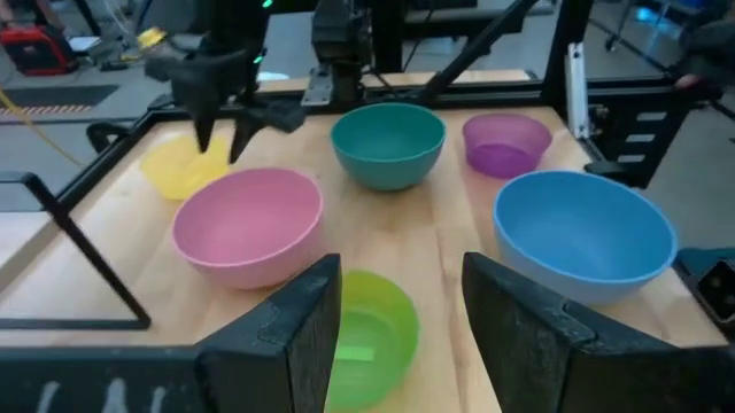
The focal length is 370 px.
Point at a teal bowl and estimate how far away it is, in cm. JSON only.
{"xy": [388, 133], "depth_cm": 53.3}
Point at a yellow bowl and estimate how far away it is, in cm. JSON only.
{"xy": [179, 170], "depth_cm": 55.4}
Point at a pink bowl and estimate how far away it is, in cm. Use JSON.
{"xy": [248, 239], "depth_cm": 41.4}
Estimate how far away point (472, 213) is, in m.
0.45
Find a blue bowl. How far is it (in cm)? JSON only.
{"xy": [586, 236], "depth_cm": 38.2}
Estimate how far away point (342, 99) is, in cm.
66.4
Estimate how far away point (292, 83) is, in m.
0.76
